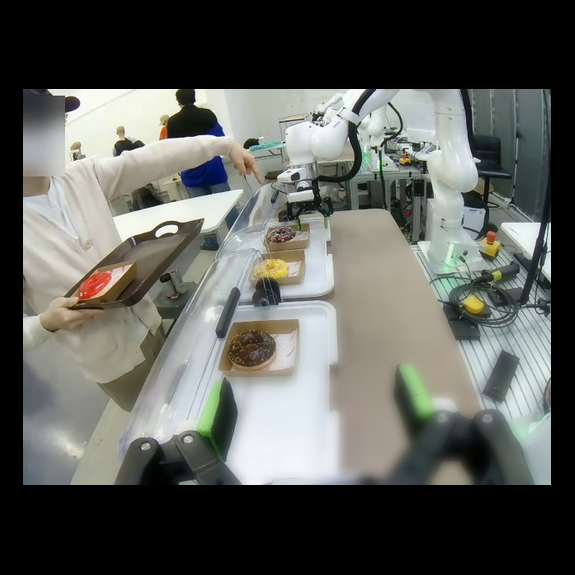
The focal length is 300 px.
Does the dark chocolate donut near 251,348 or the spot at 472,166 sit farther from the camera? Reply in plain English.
My answer is the spot at 472,166.

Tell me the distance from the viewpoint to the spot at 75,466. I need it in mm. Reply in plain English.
Depth: 1172 mm.

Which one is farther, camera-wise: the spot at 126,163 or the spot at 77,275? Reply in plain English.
The spot at 126,163.

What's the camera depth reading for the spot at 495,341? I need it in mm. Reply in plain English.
Around 664 mm.

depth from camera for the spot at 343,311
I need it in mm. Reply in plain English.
Close to 648 mm.

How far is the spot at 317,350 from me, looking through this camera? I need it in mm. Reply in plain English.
Estimated at 557 mm.

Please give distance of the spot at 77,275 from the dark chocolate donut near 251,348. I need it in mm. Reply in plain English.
Estimated: 402 mm.

